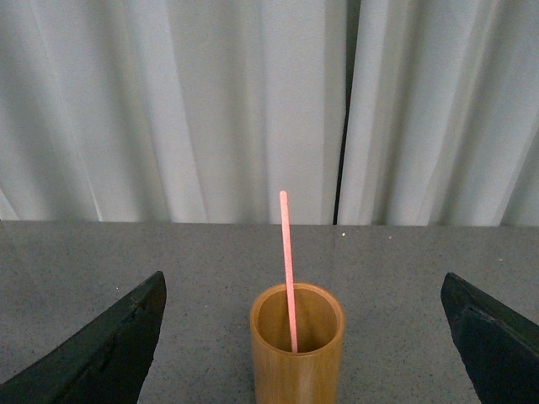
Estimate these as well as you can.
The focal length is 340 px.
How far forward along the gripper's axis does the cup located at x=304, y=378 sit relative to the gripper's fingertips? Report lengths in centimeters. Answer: Around 8.5 cm.
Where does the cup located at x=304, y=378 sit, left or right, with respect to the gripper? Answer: Right.
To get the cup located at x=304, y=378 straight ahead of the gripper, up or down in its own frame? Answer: Down.
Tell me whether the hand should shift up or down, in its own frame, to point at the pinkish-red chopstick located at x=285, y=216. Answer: Down.
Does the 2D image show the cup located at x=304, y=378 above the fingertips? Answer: No.
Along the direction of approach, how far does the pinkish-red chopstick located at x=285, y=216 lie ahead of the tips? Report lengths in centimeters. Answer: Around 18.5 cm.
